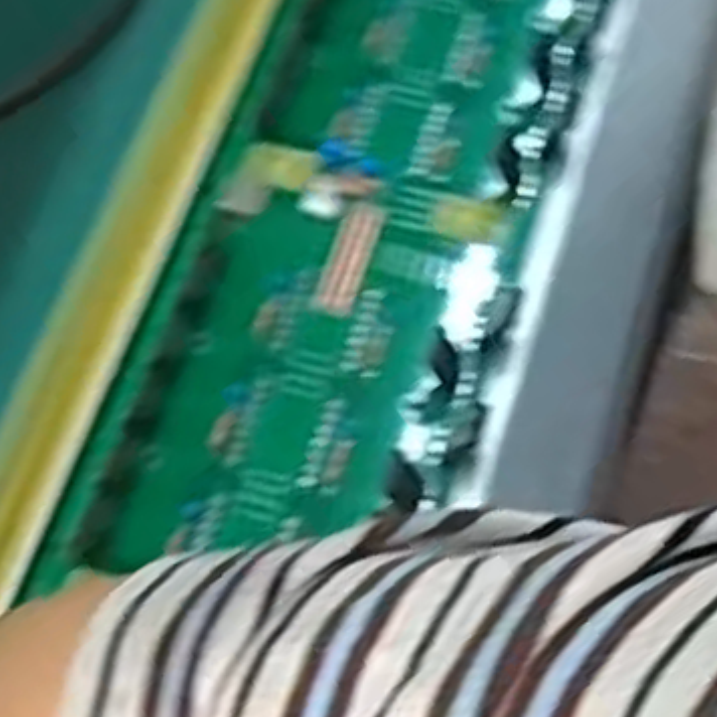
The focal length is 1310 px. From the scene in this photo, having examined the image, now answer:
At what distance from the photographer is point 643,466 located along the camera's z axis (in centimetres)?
91.8

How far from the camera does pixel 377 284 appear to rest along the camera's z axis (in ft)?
1.56

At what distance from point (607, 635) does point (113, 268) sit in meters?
0.29

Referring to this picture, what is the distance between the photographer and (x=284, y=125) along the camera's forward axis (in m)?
0.51

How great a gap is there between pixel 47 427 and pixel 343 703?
0.23 m

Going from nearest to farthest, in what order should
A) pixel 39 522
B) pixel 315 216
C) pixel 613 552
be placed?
1. pixel 613 552
2. pixel 39 522
3. pixel 315 216

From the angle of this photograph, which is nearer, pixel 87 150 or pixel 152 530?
pixel 152 530

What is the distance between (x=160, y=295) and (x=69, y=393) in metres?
0.05

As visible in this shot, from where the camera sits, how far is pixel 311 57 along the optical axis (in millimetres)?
523

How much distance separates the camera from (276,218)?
48.6cm

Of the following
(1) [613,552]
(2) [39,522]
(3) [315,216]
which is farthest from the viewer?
(3) [315,216]

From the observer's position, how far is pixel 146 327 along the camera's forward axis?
18.23 inches

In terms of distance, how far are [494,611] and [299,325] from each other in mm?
246

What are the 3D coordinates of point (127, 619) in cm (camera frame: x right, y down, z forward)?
(-5.0, 5.6, 27.8)

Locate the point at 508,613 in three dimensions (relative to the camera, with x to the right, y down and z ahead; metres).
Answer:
(0.027, 0.045, 0.231)

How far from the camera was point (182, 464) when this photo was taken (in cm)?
44.8

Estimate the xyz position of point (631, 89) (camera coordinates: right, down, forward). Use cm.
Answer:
(10.4, -10.2, 51.3)

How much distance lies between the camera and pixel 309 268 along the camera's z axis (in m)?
0.48

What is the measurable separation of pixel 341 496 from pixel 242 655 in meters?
0.18

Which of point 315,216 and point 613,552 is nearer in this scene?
point 613,552

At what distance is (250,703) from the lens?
0.828 ft

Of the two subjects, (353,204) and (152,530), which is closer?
(152,530)
